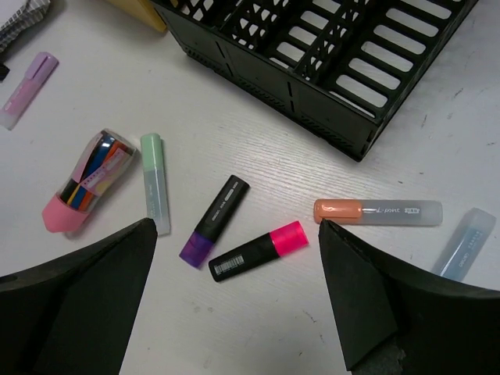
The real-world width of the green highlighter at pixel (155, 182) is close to 24 millimetres.
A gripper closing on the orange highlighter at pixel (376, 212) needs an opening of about 24 millimetres.
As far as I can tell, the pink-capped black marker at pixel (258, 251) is 307 millimetres from the camera.
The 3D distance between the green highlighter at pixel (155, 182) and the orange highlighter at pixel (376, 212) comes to 237 millimetres.
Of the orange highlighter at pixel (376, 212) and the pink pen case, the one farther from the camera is the pink pen case.
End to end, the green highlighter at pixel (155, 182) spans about 118 millimetres.
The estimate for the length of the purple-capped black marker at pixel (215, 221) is 105 millimetres.
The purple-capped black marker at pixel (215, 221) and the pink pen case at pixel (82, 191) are 154 millimetres apart.
